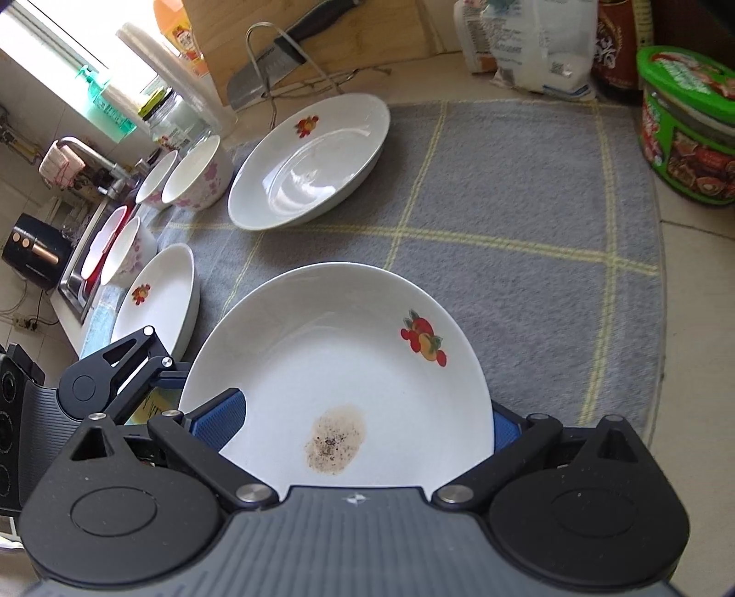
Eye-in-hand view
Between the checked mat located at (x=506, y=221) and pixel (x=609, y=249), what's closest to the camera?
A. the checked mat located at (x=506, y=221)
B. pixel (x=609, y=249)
B. pixel (x=609, y=249)
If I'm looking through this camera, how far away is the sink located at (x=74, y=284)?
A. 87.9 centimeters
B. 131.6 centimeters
A. 87.9 centimeters
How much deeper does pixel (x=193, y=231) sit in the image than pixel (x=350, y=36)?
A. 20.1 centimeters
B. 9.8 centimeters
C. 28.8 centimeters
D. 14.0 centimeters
D. 14.0 centimeters
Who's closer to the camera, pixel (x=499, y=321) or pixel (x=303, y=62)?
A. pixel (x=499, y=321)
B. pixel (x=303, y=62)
A. pixel (x=499, y=321)
